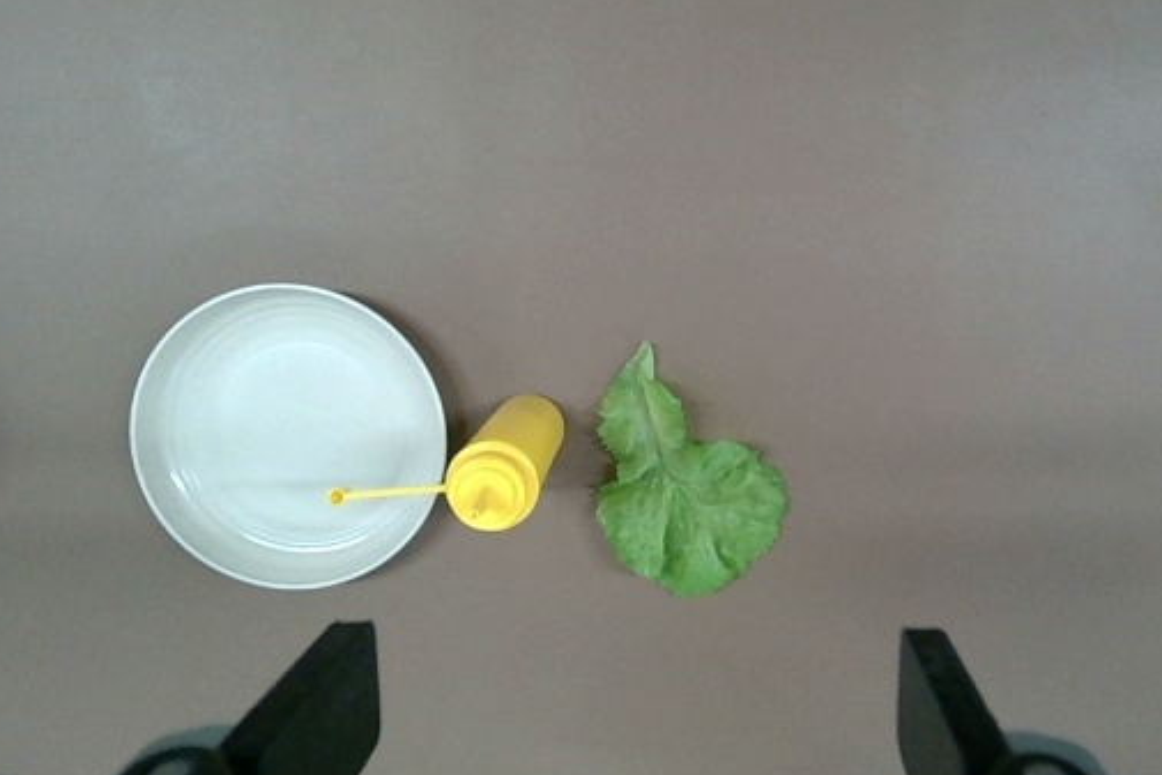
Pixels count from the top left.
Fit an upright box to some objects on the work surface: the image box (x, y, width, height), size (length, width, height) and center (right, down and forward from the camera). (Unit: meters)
1. yellow squeeze bottle: [444, 396, 120, 135], [0.046, 0.045, 0.152], [-0.035, 0.035, 0.532] m
2. green lettuce leaf: [596, 343, 191, 255], [0.150, 0.109, 0.026], [0.061, 0.066, 0.592] m

